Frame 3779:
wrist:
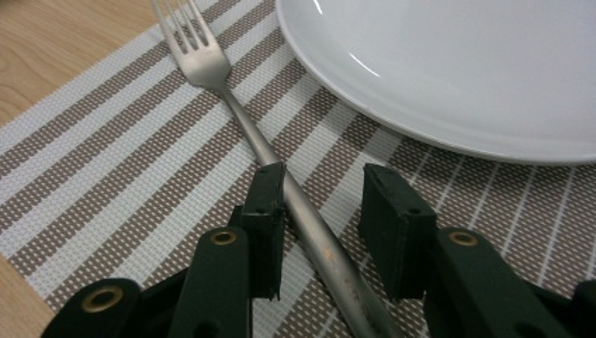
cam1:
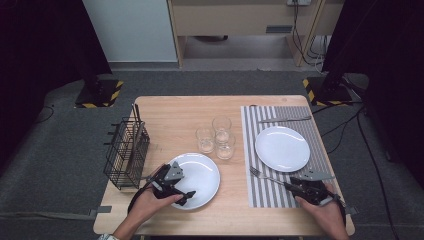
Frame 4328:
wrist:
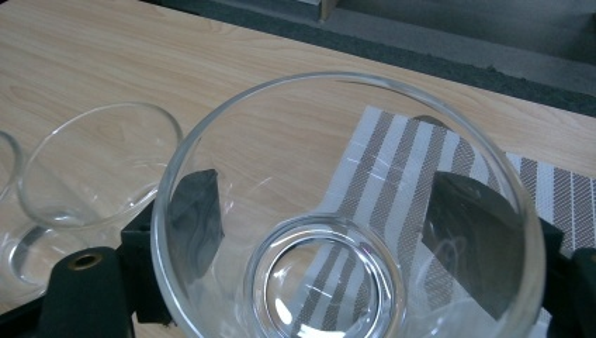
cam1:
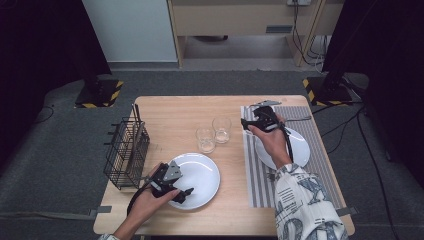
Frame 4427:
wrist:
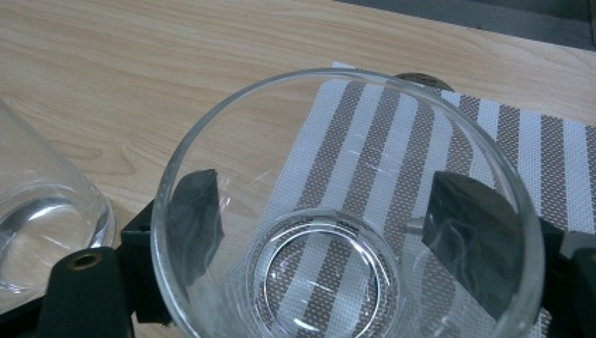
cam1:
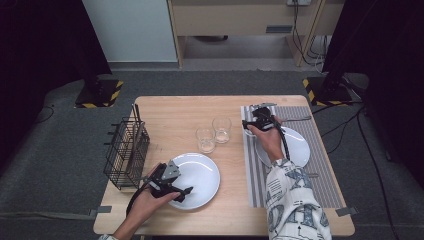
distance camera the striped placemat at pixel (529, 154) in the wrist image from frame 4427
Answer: ~16.4 cm
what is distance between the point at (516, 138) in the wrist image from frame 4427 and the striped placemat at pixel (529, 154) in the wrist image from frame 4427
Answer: ~1.1 cm
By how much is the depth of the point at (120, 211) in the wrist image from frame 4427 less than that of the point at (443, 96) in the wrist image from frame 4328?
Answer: 12.6 cm
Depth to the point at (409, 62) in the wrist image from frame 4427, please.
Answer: ~20.3 cm
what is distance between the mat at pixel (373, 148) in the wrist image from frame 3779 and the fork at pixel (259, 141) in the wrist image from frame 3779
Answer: ~4.8 cm
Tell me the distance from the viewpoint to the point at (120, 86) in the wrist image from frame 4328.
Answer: ~29.8 cm
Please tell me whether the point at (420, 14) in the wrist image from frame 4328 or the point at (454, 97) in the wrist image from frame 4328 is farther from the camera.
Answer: The point at (420, 14) in the wrist image from frame 4328
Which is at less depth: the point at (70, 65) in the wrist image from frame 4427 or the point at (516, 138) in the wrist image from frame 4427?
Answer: The point at (516, 138) in the wrist image from frame 4427
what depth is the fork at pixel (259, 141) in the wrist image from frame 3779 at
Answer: ~12.8 cm
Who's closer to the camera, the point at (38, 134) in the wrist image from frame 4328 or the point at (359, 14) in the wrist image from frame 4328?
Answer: The point at (38, 134) in the wrist image from frame 4328
